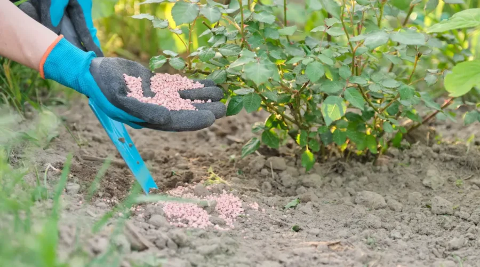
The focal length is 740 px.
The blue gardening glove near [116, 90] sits 90cm from the camera.
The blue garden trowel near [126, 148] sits 101cm from the camera.
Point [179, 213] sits 88cm from the camera.
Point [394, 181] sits 103cm from the camera.
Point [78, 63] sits 94cm from the camera.
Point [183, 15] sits 87cm from the camera.
